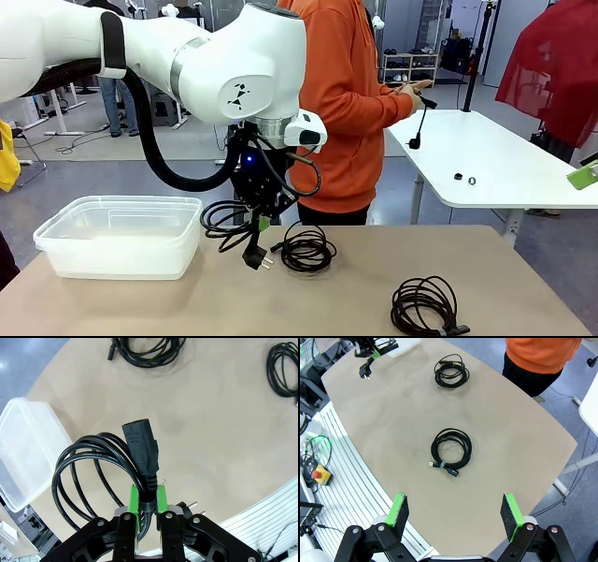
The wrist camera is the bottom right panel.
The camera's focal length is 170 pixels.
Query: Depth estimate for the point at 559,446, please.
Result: 50.4 centimeters
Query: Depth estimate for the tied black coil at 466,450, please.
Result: 51.7 centimeters
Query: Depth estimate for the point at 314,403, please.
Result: 162.5 centimeters
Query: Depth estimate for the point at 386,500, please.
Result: 64.8 centimeters
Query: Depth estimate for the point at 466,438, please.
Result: 51.0 centimeters
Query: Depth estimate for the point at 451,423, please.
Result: 55.9 centimeters
